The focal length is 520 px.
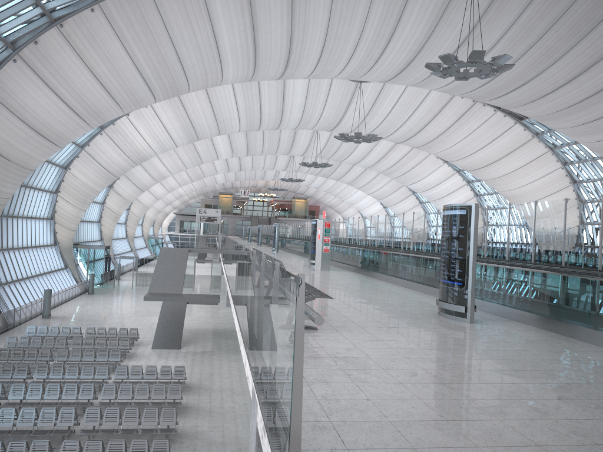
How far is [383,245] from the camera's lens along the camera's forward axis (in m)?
20.7

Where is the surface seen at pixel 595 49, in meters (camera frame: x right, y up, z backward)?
(16.43, 9.91, -29.23)

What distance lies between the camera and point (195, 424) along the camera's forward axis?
16641 mm

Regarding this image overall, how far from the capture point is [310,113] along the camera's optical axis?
157 feet

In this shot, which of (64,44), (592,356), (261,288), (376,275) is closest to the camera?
(261,288)

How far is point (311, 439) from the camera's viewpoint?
10.5ft

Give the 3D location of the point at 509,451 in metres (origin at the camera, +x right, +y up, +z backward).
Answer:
(1.27, -1.37, -3.18)

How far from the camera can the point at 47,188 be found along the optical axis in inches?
1628

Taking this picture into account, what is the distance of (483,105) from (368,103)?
999 centimetres

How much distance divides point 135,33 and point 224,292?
31.6 metres

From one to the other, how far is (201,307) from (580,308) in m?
36.7

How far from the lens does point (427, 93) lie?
45.0m

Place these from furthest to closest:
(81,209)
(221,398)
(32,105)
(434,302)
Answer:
(81,209), (32,105), (221,398), (434,302)

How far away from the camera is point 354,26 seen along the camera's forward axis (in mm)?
28138

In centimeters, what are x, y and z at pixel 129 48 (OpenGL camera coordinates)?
(-859, 885, -2604)

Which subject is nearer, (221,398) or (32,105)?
(221,398)

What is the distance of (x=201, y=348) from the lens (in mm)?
27255

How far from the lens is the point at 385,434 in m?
3.35

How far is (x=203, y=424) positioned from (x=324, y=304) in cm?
944

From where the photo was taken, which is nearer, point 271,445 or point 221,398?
point 271,445

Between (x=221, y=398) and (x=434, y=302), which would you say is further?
(x=221, y=398)

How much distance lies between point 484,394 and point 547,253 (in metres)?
7.10

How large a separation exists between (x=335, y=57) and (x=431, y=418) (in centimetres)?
2963
